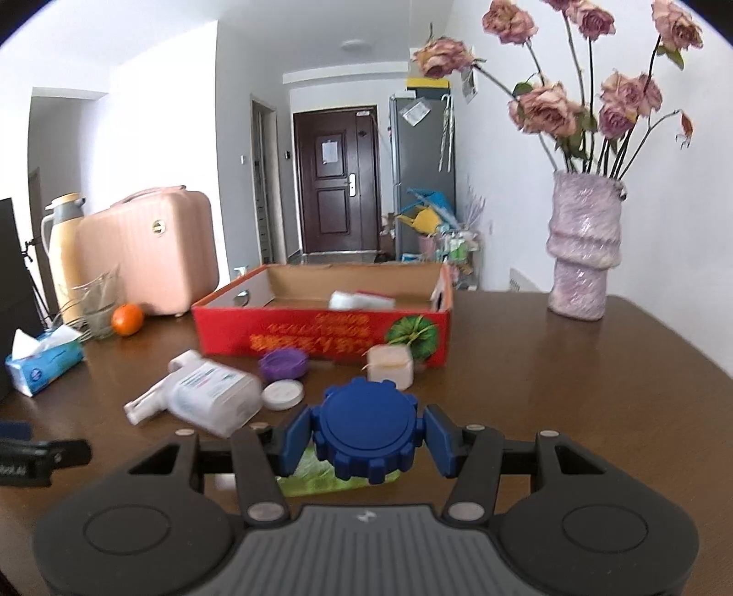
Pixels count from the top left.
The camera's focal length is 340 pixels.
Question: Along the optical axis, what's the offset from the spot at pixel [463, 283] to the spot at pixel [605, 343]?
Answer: about -1676 mm

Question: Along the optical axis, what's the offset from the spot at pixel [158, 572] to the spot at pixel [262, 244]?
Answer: about 3666 mm

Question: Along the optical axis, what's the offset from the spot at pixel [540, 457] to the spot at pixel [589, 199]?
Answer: about 343 mm

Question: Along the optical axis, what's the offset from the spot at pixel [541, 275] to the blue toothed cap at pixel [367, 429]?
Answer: about -1035 mm

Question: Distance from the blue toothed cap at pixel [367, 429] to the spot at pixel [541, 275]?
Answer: about 1249 mm

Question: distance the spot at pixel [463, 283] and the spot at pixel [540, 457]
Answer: about 2126 mm

